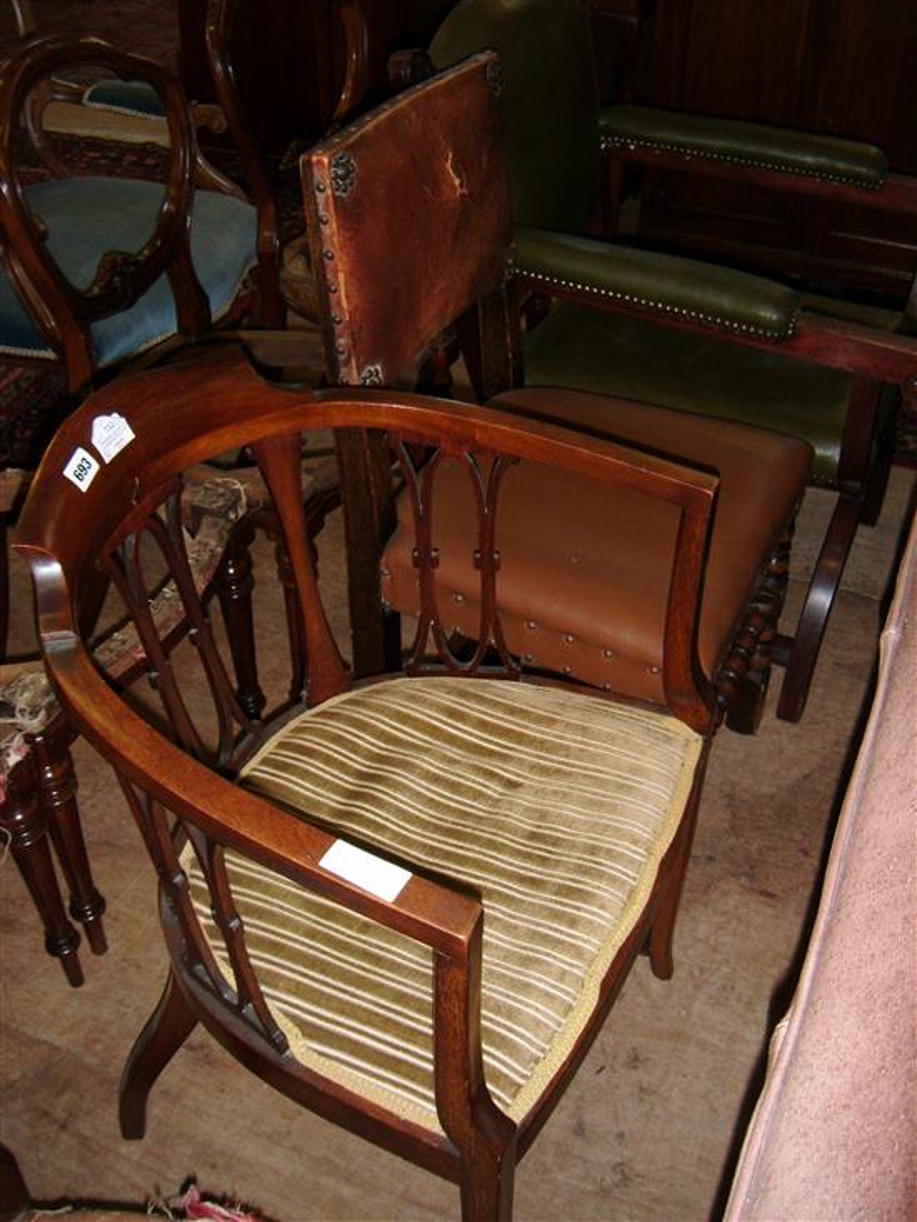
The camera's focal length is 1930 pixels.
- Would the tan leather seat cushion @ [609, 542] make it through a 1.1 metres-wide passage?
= Yep
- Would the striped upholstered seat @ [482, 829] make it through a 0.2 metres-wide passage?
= Nope
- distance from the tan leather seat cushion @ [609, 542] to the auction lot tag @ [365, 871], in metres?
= 0.719
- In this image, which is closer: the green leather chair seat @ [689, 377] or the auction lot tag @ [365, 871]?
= auction lot tag
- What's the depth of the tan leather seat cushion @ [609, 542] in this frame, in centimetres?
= 209.4
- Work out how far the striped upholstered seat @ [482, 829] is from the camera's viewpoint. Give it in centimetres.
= 180.5
